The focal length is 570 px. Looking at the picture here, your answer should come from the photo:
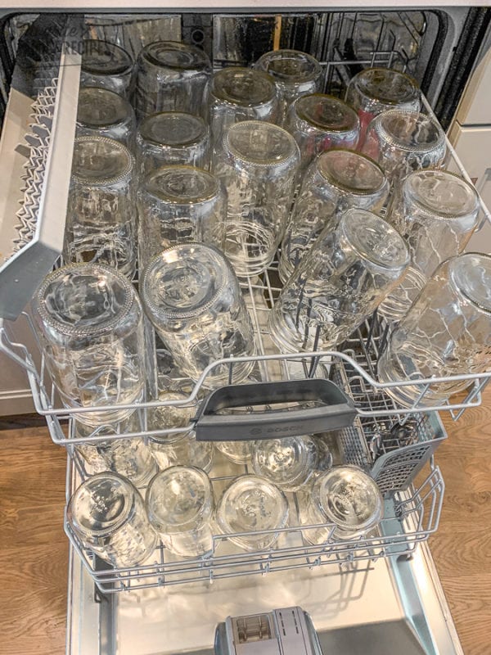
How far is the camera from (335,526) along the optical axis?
2.46ft

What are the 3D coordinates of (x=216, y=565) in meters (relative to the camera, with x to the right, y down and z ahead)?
(-0.04, 0.31, 0.74)

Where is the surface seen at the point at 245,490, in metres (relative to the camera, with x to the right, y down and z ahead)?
(0.00, 0.24, 0.85)

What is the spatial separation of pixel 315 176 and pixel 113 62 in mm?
359

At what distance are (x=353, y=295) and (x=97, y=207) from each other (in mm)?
343

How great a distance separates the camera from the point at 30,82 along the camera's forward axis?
695 millimetres

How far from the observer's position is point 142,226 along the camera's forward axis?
2.41 feet

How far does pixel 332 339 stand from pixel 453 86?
44 cm

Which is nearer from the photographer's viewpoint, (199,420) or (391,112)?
(199,420)

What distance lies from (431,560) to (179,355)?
627mm

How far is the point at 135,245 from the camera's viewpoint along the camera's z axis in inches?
32.1

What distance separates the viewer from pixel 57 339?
0.60 m

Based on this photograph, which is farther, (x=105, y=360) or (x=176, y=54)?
(x=176, y=54)

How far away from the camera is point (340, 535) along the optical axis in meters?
0.81

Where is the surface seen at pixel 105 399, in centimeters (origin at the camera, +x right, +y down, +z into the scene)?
(-17, 9, 68)

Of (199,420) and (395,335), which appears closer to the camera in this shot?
(199,420)

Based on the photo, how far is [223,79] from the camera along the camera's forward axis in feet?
2.69

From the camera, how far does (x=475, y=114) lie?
0.88 meters

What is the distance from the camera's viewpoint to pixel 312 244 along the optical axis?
2.57 ft

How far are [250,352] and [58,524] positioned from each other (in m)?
0.72

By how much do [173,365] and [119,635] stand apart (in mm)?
435
